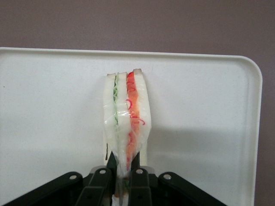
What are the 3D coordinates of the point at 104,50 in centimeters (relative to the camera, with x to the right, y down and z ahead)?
(-4.7, -7.4, 22.6)

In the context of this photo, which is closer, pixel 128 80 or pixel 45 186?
pixel 45 186

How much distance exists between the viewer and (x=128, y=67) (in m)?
0.230

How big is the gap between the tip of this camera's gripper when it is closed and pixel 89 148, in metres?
0.093

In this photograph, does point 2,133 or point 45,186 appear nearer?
point 45,186

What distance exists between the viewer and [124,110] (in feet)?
0.476

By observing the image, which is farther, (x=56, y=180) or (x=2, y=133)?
(x=2, y=133)

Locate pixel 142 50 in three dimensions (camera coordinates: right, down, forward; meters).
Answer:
(0.006, -0.076, 0.231)

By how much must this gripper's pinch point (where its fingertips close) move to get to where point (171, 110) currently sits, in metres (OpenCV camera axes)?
(0.058, -0.046, 0.069)

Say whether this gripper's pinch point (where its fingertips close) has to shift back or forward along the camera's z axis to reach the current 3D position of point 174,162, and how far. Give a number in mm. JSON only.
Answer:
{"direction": "forward", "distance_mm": 73}

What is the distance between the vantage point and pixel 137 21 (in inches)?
9.04

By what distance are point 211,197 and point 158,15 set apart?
223 millimetres

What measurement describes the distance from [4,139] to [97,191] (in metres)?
0.222

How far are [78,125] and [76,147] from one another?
3.2cm

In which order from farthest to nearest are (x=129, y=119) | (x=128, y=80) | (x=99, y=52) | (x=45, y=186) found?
(x=99, y=52)
(x=128, y=80)
(x=129, y=119)
(x=45, y=186)

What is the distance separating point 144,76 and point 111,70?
0.045 metres

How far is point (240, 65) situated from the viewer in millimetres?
230

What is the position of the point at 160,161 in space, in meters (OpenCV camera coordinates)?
(0.032, 0.079, 0.236)

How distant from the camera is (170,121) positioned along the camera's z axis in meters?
0.234

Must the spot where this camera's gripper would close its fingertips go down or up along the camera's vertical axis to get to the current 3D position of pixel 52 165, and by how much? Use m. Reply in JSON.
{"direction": "down", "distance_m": 0.034}

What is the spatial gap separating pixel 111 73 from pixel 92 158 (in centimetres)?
12.3

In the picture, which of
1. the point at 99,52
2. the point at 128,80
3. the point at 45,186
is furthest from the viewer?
the point at 99,52

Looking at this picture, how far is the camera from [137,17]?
229 millimetres

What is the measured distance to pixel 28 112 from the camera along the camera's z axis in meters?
0.233

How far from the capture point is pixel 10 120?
9.20 inches

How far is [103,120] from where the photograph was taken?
0.234m

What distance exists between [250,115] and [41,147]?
0.299 m
